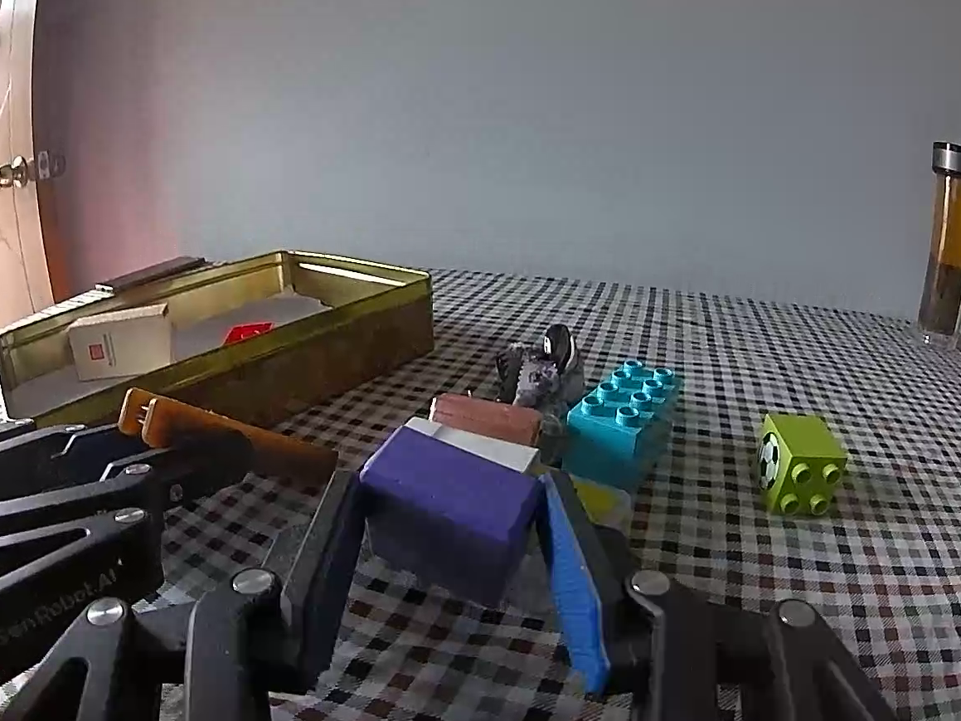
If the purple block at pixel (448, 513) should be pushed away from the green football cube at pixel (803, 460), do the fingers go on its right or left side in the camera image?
Right.
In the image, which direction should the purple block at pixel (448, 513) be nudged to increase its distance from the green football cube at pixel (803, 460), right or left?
Left.
